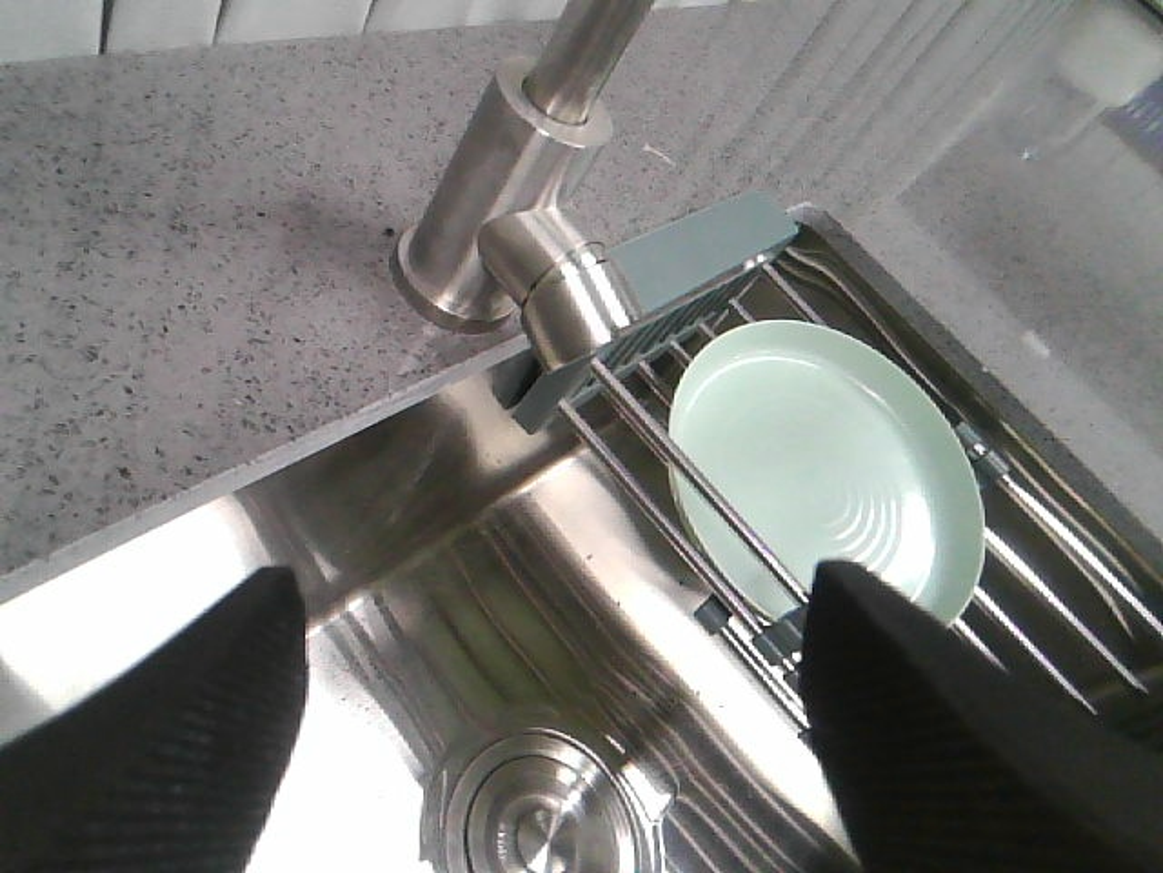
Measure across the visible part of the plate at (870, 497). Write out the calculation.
Physical span: about 18.1 cm
Endpoints: (725, 333), (965, 604)
Span in pixels = sqrt((965 - 725)^2 + (604 - 333)^2) = 362 px
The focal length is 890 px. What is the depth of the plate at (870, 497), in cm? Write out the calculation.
Depth = focal length * physical span / span in pixels = 890 * 18.1 / 362 = 44.5 cm
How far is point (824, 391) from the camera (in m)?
0.51
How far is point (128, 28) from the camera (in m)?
0.35
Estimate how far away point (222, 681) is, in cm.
8.8
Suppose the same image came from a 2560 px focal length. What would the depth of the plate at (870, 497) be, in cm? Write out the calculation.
Depth = focal length * physical span / span in pixels = 2560 * 18.1 / 362 = 128.0 cm
